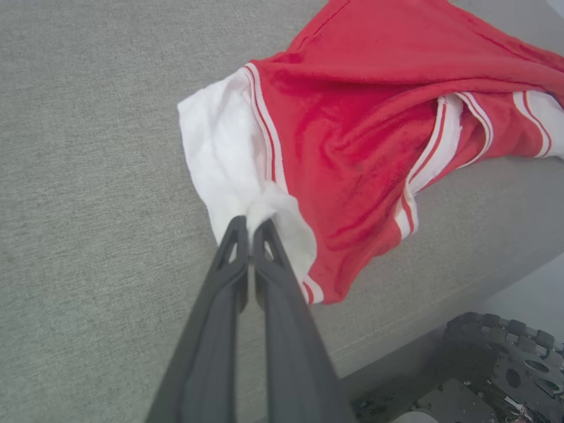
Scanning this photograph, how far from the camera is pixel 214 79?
0.718 ft

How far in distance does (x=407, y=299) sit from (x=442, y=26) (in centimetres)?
31.1

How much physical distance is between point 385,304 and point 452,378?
34.0 centimetres

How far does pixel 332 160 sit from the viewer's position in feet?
0.716

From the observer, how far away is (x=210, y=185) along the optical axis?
6.41 inches

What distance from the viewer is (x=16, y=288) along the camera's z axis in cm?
14.9

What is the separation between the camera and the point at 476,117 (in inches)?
9.75

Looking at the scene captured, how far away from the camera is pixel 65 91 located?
188 mm

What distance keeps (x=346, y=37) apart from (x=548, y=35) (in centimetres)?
33.4

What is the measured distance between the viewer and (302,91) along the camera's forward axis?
22.7cm

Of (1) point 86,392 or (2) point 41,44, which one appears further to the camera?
(2) point 41,44

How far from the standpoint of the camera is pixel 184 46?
0.225m

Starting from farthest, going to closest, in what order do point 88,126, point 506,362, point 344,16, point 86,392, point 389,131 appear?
point 506,362 > point 344,16 > point 389,131 > point 88,126 > point 86,392

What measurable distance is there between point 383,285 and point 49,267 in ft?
0.719

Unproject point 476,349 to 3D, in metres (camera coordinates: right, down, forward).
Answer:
(0.307, 0.218, 0.465)

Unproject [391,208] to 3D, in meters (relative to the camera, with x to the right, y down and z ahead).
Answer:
(0.078, -0.002, 0.209)

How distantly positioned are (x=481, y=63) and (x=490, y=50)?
10.0 cm

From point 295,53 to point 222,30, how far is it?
6.8cm

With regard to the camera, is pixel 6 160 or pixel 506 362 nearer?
pixel 6 160

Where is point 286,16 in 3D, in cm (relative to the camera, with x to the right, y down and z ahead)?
(0.5, -18.6, 26.6)

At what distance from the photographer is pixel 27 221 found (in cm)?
15.8

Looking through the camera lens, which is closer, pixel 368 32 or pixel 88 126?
pixel 88 126

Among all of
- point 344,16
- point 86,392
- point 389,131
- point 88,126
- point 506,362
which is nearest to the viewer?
point 86,392
